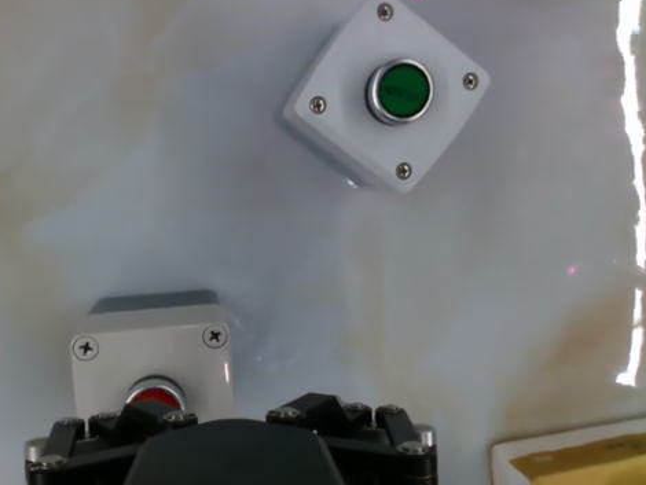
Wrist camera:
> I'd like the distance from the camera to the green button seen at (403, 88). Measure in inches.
Roughly 11.2 in.
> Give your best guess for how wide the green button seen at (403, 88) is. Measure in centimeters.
Roughly 2.4 cm.
